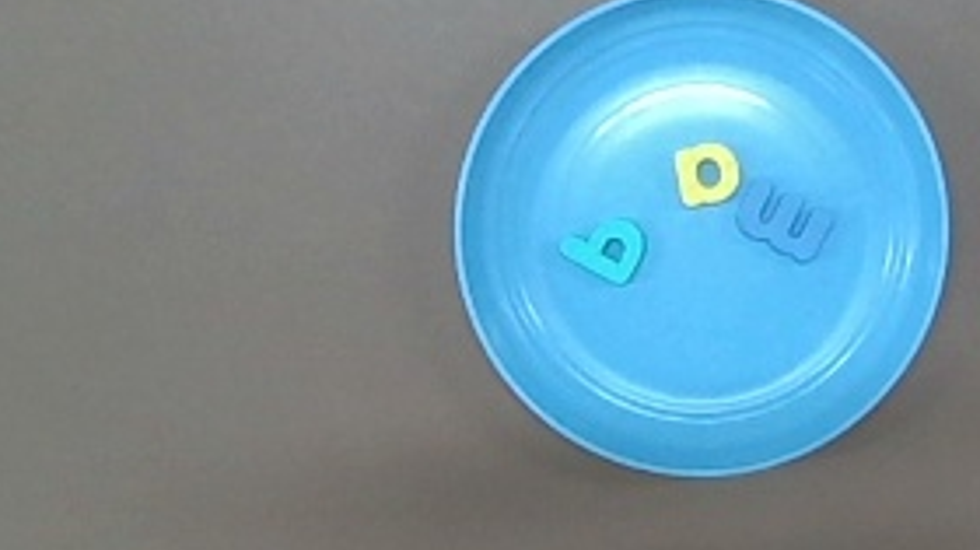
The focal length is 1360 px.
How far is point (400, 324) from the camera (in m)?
0.572
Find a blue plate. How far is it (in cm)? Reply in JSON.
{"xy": [708, 401], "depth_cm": 56.8}
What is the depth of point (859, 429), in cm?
57.9
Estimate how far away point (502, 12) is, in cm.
55.5
